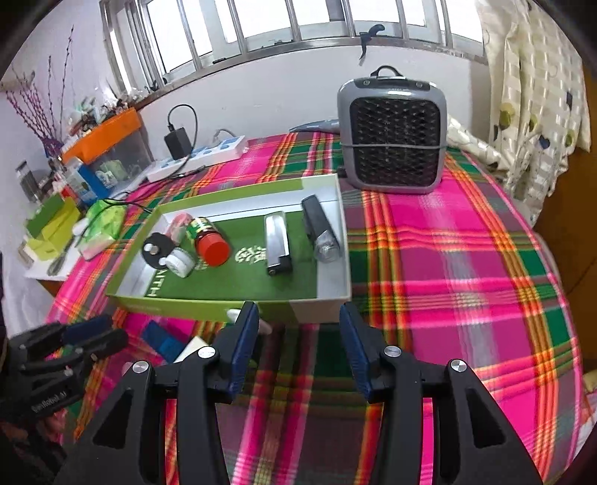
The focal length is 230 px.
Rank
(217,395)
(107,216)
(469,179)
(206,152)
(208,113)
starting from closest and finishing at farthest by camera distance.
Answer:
(217,395) → (469,179) → (107,216) → (206,152) → (208,113)

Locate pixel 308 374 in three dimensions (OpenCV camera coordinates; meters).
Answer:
(0.008, 0.083, 0.136)

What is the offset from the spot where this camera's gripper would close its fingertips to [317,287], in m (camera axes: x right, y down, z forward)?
(0.015, -0.006, 0.052)

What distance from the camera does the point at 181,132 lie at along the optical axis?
40.9 cm

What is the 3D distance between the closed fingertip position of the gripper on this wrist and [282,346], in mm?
43

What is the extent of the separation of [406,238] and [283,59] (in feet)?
1.75

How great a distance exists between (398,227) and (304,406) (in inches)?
6.94

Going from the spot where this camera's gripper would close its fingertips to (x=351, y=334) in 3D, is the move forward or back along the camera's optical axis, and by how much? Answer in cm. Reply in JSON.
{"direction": "back", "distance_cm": 3.6}

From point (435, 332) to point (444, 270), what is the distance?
59 mm

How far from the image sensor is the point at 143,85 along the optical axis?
45.7 centimetres

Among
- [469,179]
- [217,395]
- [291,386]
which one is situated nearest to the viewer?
[217,395]

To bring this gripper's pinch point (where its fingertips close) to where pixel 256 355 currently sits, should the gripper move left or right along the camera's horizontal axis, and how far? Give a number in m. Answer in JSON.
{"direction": "left", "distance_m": 0.030}

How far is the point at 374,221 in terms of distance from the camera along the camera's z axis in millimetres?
222

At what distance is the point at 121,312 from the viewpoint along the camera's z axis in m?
0.20

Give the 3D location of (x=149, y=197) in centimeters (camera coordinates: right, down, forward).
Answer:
(-30.5, -10.6, 39.6)

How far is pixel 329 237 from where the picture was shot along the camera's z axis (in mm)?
179

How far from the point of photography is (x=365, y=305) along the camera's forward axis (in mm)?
163

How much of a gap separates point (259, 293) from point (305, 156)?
260 mm

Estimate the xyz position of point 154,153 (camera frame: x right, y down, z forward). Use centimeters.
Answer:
(-48.4, -32.4, 62.1)

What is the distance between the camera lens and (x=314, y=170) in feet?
1.04

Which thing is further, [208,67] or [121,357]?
[208,67]

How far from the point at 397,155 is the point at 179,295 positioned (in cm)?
26.1

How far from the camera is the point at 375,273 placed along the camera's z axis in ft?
0.59

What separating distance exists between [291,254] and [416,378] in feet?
0.53

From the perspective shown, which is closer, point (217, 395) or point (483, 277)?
point (217, 395)

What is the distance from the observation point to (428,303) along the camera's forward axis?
151mm

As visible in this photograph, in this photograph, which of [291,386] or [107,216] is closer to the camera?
[291,386]
